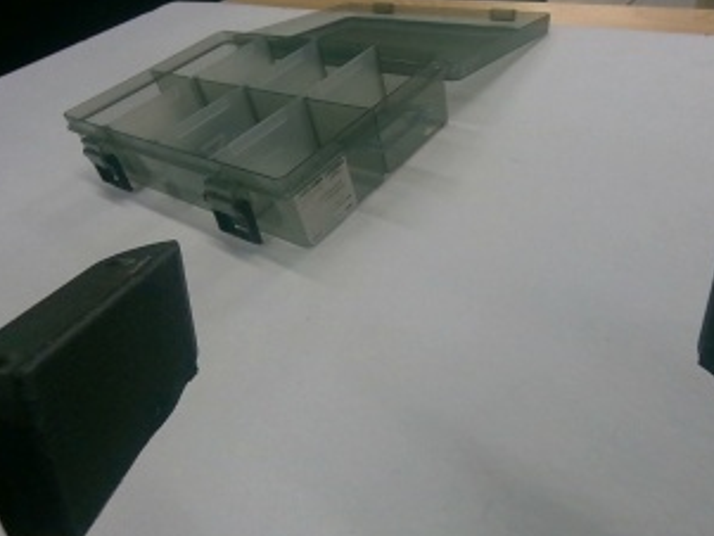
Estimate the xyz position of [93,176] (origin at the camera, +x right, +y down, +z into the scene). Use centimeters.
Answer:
(-17.1, -6.0, 35.5)

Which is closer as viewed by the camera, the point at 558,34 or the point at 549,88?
the point at 549,88

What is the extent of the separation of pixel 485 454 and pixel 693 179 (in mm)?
162

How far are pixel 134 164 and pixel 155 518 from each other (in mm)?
203

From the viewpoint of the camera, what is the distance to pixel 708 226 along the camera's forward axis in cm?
19.6

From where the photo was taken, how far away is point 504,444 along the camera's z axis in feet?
0.509

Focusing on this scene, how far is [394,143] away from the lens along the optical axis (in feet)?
0.875

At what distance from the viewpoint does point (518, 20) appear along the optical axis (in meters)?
0.379

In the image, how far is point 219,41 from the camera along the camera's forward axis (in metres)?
0.384

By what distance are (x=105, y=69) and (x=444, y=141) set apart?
15.43 inches

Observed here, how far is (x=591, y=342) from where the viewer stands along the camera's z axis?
0.172 m

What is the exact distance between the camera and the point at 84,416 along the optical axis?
6.6 cm

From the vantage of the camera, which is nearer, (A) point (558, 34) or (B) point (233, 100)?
(B) point (233, 100)

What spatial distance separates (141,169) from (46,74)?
0.338 metres

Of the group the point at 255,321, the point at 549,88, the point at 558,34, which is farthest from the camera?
the point at 558,34

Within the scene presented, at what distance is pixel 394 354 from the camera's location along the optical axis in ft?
0.625

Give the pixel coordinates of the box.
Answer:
[262,119]

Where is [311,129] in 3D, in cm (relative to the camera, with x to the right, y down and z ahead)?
(-2.4, -7.5, 28.4)
